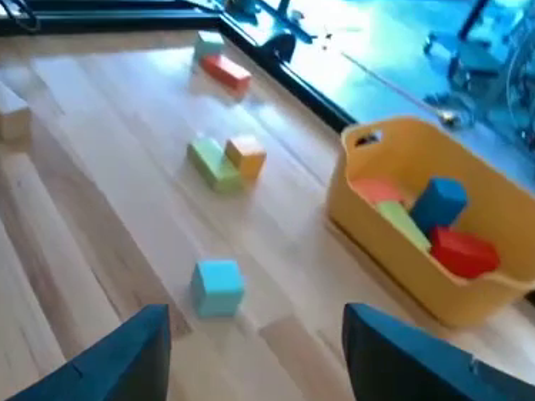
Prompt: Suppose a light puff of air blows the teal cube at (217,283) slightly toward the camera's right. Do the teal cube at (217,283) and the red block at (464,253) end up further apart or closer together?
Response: closer together

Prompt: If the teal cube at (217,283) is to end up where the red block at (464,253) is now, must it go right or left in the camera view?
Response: right

